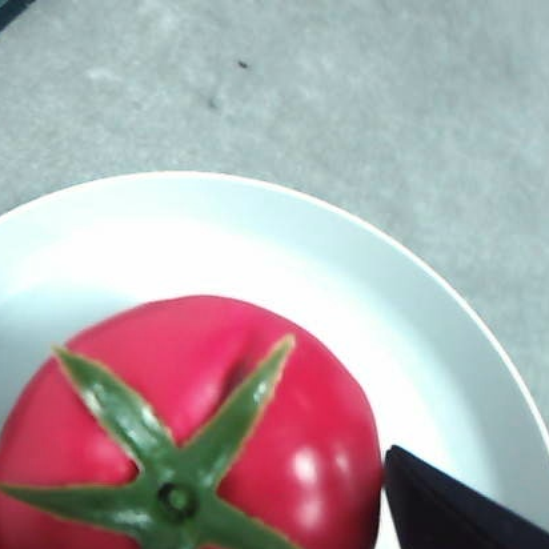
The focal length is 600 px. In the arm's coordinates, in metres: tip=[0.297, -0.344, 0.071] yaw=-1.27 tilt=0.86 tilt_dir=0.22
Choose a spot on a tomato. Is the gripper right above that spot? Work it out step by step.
Tomato: at (209, 513)
Going straight down, the gripper lands at: (193, 466)
Offset right in the picture ~ 0.000 m
Offset up in the picture ~ -0.015 m
Picture right, in the arm's axes = (cos(yaw), sin(yaw)) = (cos(-1.27), sin(-1.27)) = (0.296, -0.955)
Picture up, in the arm's axes = (-sin(yaw), cos(yaw)) = (0.955, 0.296)
Move = offset right * picture right + offset up * picture up = 0.000 * (0.296, -0.955) + (-0.015) * (0.955, 0.296) = (-0.014, -0.004) m
New position = tip + move = (0.297, -0.344) + (-0.014, -0.004) = (0.283, -0.348) m
Distance to move = sqrt((-0.014)**2 + (-0.004)**2) = 0.015 m
Lined up (within 0.02 m)? 0.015 < 0.02, so yes
